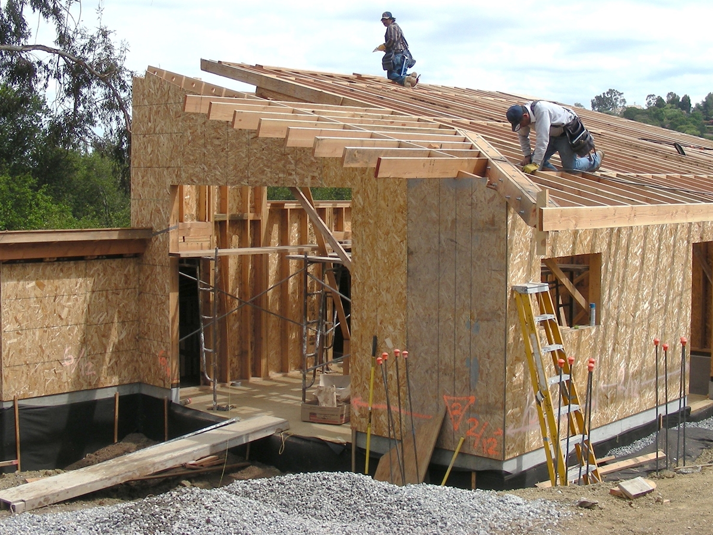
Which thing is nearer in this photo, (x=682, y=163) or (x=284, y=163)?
(x=284, y=163)

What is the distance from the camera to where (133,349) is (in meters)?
12.8

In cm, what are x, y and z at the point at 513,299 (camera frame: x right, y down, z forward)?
(164, 33, 888)

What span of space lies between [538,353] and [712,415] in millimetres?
5935

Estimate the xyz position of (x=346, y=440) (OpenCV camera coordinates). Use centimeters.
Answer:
(-12, 214, 1048)

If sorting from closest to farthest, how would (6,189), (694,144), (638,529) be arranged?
(638,529) < (694,144) < (6,189)

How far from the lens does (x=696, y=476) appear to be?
8.64 meters

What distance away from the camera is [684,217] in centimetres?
873

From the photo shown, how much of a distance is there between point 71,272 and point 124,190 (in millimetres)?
17203

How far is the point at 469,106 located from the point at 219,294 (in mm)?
5203

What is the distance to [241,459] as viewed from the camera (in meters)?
11.3

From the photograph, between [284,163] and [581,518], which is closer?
[581,518]

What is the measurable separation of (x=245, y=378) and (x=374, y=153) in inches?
309

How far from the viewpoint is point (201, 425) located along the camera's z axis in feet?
39.4

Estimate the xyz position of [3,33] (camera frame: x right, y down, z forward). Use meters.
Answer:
(-10.99, -7.27, 26.24)

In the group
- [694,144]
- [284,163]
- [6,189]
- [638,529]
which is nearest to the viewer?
[638,529]

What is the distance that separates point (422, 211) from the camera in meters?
9.47

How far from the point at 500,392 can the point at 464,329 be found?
77cm

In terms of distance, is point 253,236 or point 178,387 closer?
point 178,387

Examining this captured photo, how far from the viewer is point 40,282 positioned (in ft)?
37.9

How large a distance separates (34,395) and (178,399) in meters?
2.01

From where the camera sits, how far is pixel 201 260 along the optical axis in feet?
45.3

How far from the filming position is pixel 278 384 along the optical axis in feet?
47.9
